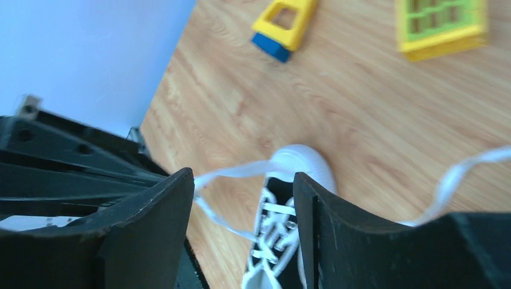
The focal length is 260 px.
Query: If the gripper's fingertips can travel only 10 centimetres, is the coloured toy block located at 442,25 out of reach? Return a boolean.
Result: true
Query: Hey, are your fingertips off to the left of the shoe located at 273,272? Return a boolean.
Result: true
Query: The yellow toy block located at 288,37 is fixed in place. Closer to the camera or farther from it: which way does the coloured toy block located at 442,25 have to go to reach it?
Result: farther
